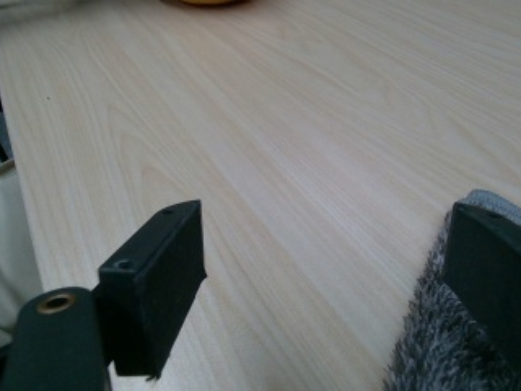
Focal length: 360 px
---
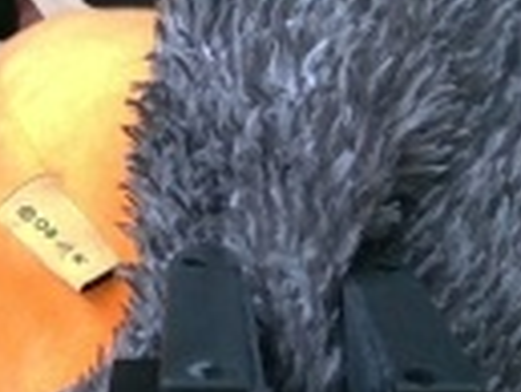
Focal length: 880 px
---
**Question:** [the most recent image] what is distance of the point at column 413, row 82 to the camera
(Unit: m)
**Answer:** 0.099 meters from the camera.

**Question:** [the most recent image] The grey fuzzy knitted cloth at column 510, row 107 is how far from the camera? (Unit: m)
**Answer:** About 0.105 meters.

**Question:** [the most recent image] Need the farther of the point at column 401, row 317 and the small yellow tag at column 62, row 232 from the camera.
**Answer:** The small yellow tag at column 62, row 232 is the farther one.

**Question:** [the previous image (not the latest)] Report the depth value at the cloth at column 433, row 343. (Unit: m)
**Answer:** 0.123 meters from the camera.

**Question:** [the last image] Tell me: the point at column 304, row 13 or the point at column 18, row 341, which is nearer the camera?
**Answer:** The point at column 304, row 13 is the nearer one.

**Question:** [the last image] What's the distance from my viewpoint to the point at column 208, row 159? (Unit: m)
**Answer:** Maybe 0.095 meters.

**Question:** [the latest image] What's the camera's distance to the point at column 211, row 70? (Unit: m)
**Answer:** That's 0.096 meters.

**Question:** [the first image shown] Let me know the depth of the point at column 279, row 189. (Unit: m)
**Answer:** I'd say 0.202 meters.

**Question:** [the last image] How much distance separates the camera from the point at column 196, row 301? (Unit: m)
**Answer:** Looks like 0.085 meters.

